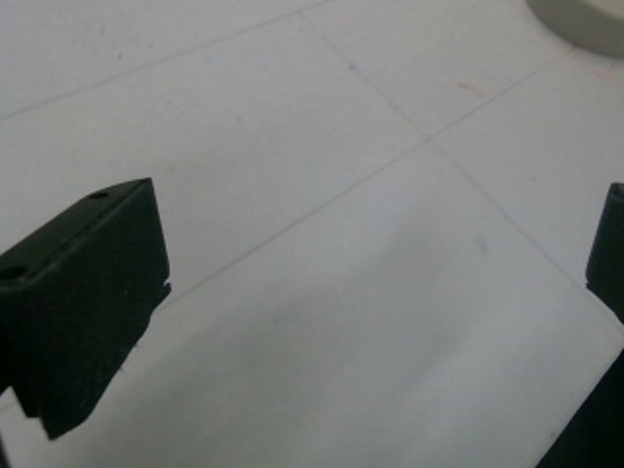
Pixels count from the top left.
From the camera's point of view, is the point at (36,433) or the lid near (607,22) farther away?
lid near (607,22)

Next, the distance between the point at (529,149) and the lid near (607,22). Use mm. Just the number.
92

how far away is the point at (529,149) from the camera in this shot
Use mm. Just the number.
182

Out of the point at (121,295) and the point at (211,192), which is closer in?
point at (121,295)

What's the camera depth reading for the point at (45,61) (mm)? Just the number.
173

Say how far the point at (36,433) is from the point at (121,295). Use mm. Just the number.
67

Depth estimate for the point at (390,256), please. Use mm. Just the number.
151

Less than 100 millimeters from the camera: is that where the point at (504,176) is?
no

